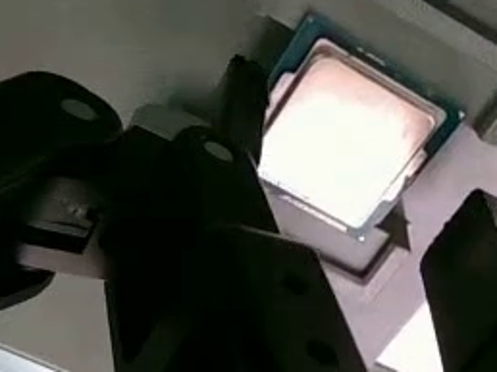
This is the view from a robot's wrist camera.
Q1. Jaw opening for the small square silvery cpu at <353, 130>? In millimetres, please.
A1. Around 34 millimetres across.

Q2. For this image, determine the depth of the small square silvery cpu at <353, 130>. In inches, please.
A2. Roughly 6.0 inches.

